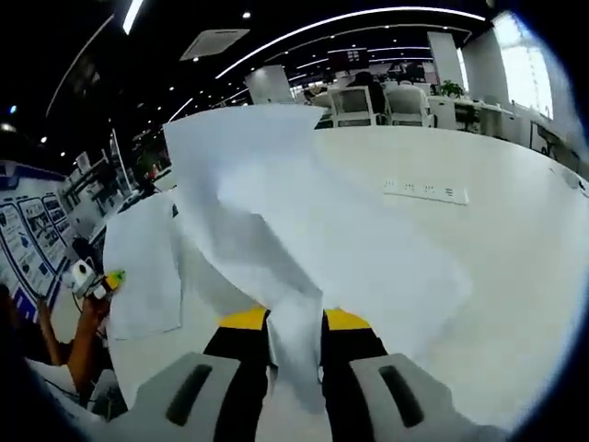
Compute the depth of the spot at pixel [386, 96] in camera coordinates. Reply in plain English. The spot at pixel [386, 96] is at a depth of 1.638 m.
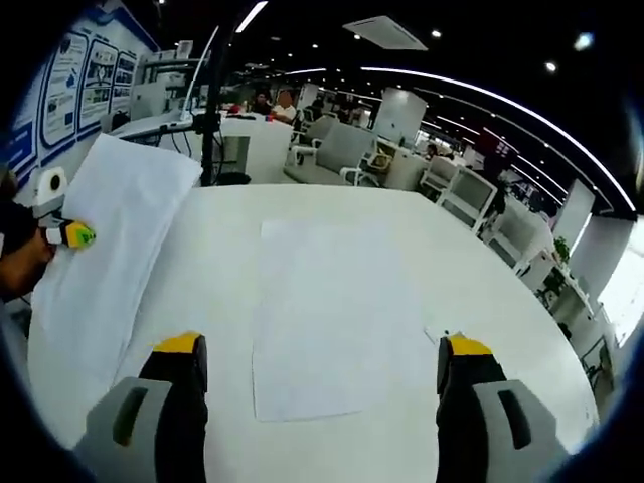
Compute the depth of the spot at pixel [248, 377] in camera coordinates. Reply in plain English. The spot at pixel [248, 377] is at a depth of 0.156 m.
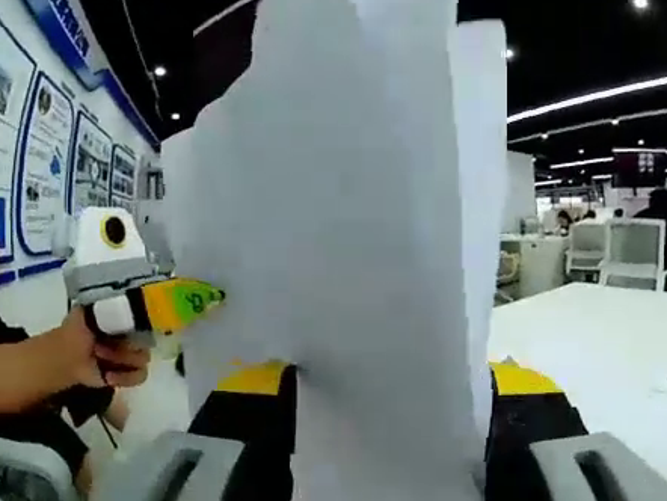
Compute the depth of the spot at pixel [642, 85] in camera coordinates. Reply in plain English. The spot at pixel [642, 85] is at a depth of 1.949 m.
